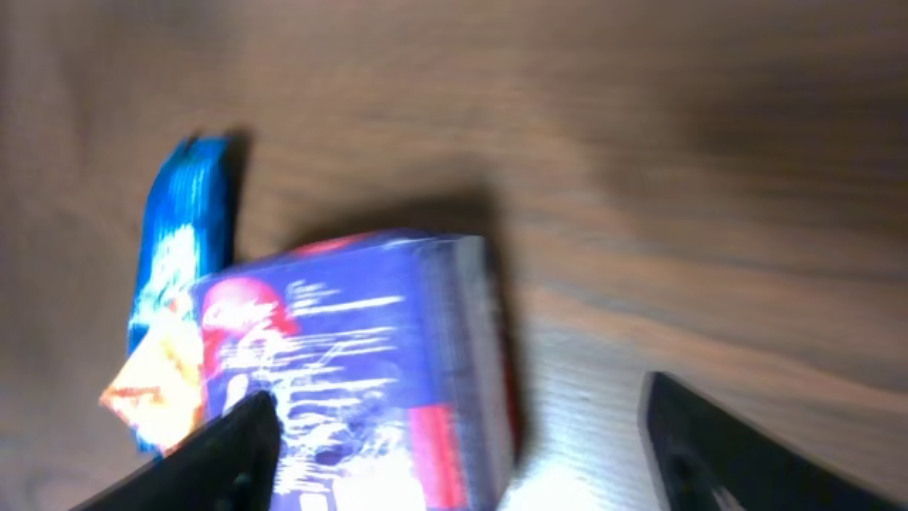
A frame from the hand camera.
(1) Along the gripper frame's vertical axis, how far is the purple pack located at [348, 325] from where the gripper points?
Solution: 2.5 cm down
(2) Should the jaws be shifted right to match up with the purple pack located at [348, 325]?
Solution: nope
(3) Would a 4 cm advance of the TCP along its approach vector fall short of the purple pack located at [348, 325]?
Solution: yep
